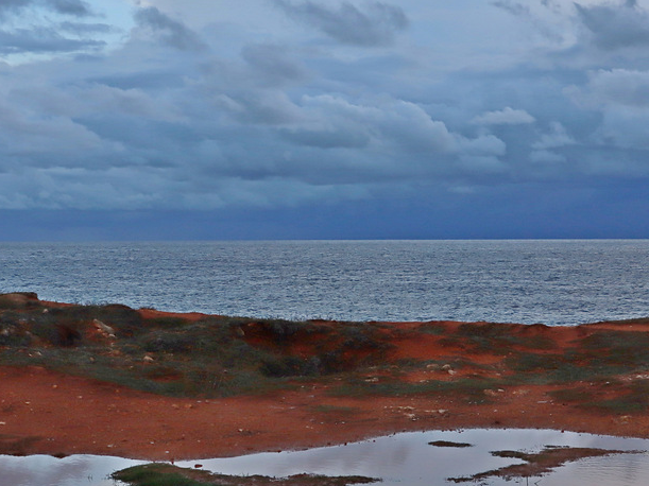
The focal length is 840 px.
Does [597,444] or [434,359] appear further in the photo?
[434,359]

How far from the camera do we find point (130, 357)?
1417 inches

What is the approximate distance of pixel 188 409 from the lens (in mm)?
28277

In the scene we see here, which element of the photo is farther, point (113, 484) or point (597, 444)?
point (597, 444)

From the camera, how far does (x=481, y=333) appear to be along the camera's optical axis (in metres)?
43.2

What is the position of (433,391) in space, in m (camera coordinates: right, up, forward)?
(4.12, -5.56, 31.11)

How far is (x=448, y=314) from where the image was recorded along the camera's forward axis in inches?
2999

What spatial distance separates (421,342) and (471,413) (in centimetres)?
1316

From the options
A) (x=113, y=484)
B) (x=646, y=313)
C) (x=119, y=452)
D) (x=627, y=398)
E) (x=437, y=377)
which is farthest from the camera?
(x=646, y=313)

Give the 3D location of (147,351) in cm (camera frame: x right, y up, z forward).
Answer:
(-753, -473, 3689)

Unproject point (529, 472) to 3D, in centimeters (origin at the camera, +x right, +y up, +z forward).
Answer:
(495, -555, 1987)

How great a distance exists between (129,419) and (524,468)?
1255 cm

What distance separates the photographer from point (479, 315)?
74.3m

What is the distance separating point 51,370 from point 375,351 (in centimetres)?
1509

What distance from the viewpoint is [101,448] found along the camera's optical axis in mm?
23320

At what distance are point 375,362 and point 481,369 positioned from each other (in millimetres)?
5860

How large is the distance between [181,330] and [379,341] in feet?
31.1

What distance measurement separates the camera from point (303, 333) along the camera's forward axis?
138 ft

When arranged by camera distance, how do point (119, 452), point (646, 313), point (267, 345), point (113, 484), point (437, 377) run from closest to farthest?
1. point (113, 484)
2. point (119, 452)
3. point (437, 377)
4. point (267, 345)
5. point (646, 313)

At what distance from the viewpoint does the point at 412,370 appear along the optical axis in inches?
1392

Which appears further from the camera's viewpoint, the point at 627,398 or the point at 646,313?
the point at 646,313

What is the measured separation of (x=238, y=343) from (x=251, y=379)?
17.4 ft

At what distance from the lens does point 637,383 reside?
98.9ft
